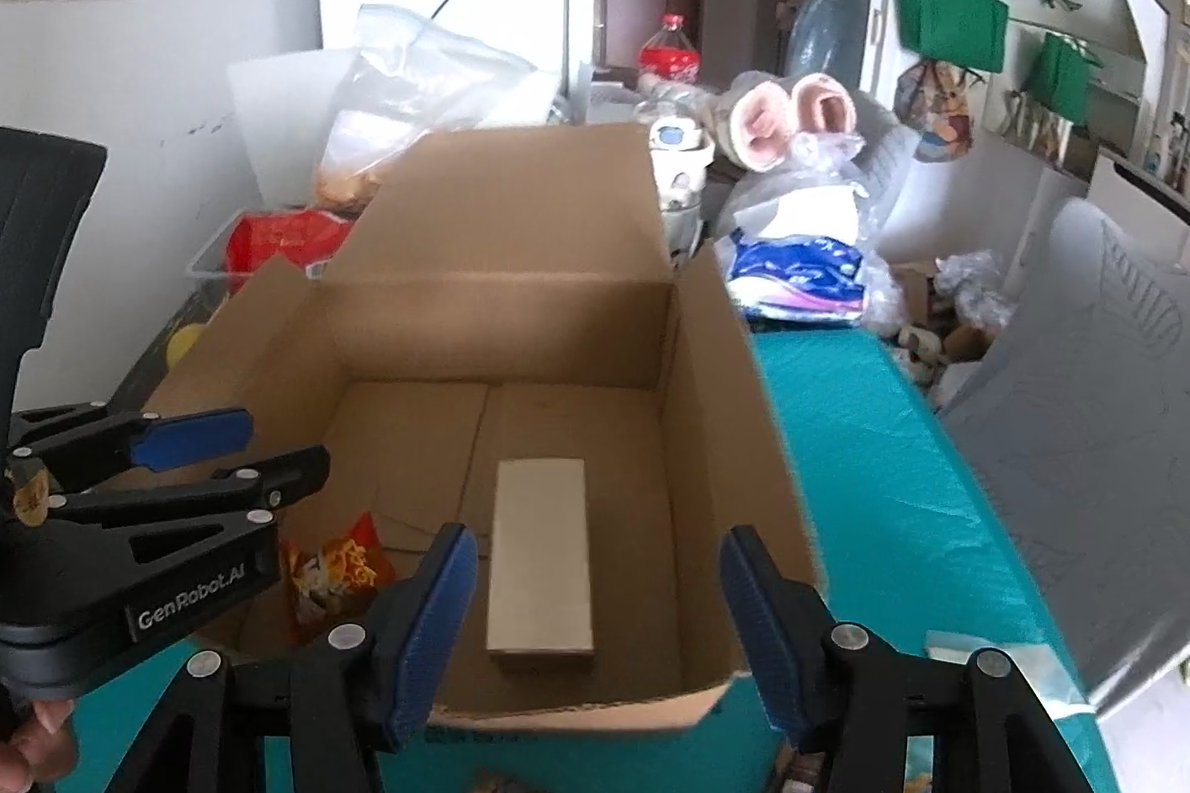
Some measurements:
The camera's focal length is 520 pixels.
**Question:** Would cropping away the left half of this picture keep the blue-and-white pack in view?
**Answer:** yes

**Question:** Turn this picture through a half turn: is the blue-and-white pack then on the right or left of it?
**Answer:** left

